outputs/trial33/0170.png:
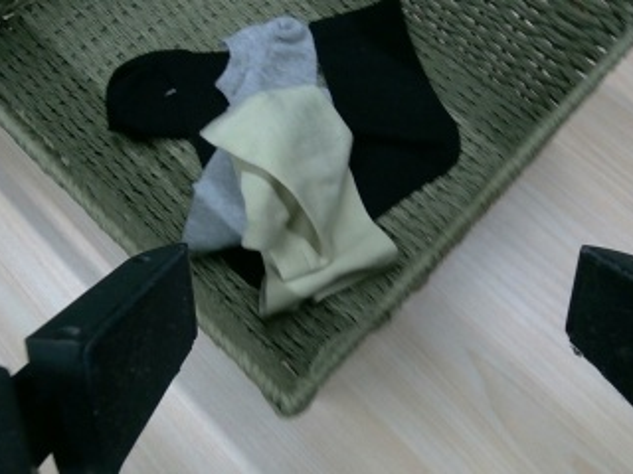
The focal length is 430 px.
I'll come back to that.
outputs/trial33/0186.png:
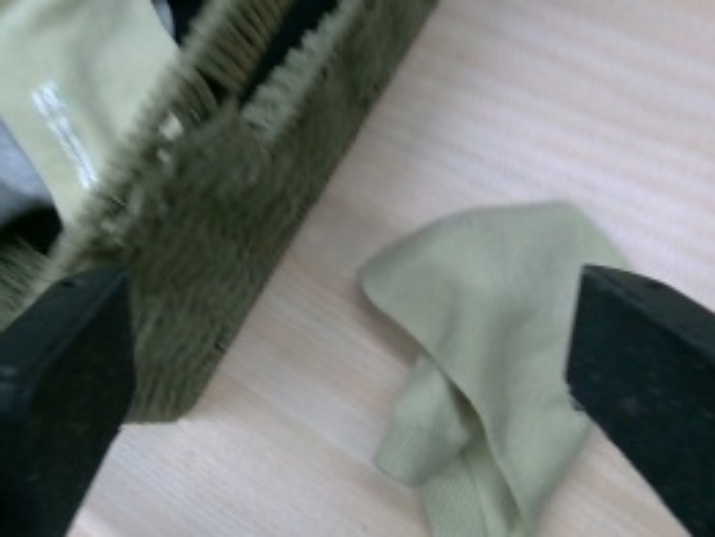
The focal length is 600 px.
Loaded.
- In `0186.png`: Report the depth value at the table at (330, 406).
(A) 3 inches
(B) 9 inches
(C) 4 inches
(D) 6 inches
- B
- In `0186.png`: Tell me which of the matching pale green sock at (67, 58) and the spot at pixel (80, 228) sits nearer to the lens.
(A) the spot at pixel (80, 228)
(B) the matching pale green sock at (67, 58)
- A
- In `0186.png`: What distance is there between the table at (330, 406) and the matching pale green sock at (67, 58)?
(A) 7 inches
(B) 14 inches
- A
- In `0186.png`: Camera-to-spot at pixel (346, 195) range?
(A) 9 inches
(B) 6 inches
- A
